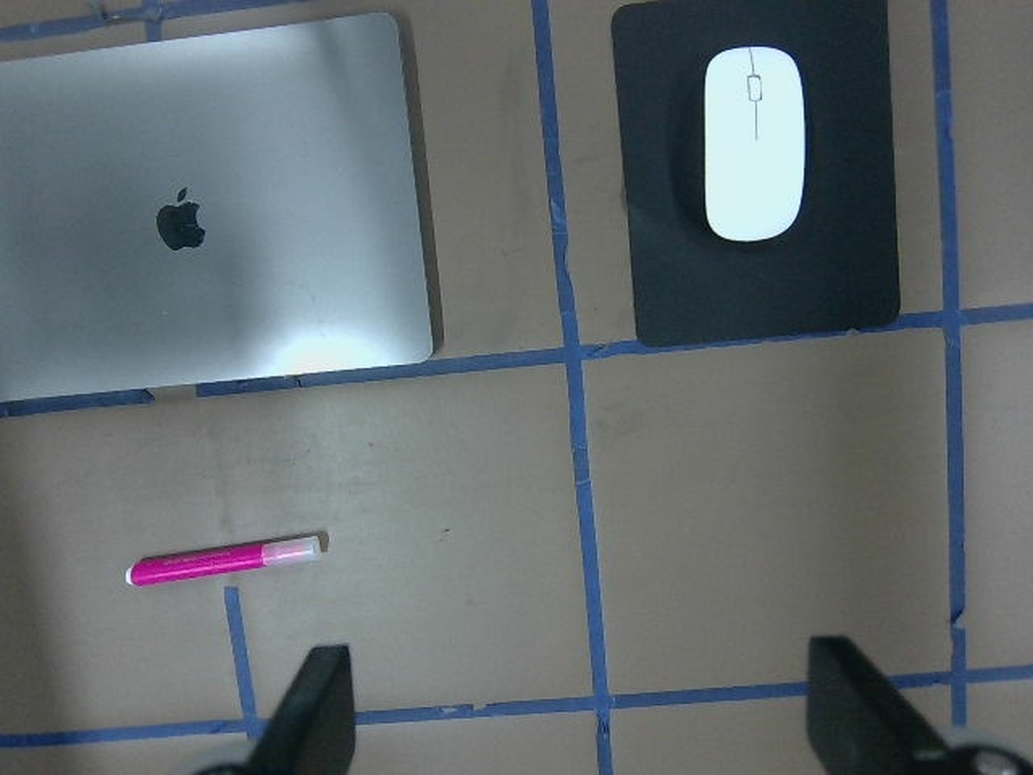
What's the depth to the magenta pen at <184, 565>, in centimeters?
I'd estimate 50.9 cm.
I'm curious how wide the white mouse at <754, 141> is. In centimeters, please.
5.8 cm
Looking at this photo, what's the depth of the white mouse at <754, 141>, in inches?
About 17.3 in from the camera.
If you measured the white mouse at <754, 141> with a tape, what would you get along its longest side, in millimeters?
111 mm.
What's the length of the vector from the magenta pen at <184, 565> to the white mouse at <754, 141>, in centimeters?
It's about 45.7 cm.
